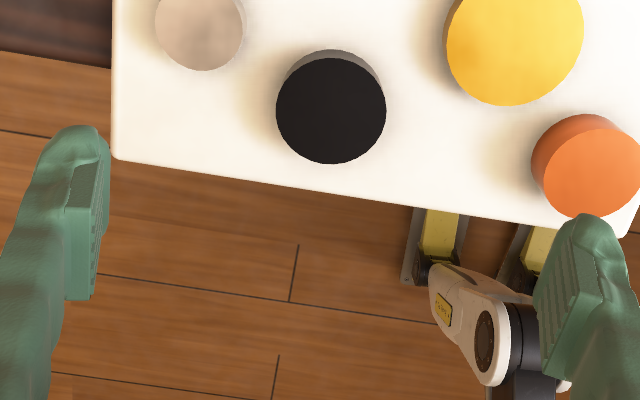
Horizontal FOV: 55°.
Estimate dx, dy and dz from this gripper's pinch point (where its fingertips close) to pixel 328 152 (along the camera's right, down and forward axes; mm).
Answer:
(0, -27, 95)

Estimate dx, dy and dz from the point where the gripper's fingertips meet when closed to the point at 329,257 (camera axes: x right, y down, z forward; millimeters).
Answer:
(15, 108, 1028)

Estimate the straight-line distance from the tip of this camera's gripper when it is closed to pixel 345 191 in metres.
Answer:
0.122

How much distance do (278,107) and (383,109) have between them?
45 millimetres

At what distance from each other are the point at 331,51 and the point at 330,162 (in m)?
0.048

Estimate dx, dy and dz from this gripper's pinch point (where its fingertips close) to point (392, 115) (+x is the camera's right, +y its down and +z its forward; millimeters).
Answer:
(30, -44, 104)

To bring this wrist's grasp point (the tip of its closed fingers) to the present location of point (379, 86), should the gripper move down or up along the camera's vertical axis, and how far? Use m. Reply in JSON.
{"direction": "up", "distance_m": 0.053}

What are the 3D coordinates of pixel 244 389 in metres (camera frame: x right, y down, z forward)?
(-0.168, 0.423, 1.363)

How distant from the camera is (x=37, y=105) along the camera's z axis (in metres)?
1.077

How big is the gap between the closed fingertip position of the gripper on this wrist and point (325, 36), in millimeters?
117

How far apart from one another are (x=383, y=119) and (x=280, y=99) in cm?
4.5

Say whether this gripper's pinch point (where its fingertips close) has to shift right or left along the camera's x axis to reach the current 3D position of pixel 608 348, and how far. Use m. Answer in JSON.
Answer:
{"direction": "right", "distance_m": 0.056}

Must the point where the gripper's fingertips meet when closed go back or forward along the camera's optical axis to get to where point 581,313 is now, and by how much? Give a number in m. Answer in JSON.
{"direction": "back", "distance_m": 0.035}

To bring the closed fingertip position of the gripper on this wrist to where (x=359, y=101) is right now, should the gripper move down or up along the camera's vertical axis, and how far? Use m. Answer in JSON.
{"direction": "up", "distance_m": 0.048}

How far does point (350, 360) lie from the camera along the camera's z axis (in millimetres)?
1320

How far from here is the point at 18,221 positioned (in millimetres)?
128

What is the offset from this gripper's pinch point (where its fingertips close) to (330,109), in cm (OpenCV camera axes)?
(0.1, -4.4, 8.6)

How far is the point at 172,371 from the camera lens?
134.4 cm

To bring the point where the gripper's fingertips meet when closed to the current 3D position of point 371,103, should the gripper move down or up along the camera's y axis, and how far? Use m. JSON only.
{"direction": "up", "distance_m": 0.047}

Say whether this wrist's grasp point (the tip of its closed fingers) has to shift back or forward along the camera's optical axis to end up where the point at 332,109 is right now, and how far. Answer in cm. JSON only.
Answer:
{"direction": "forward", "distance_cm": 8.6}
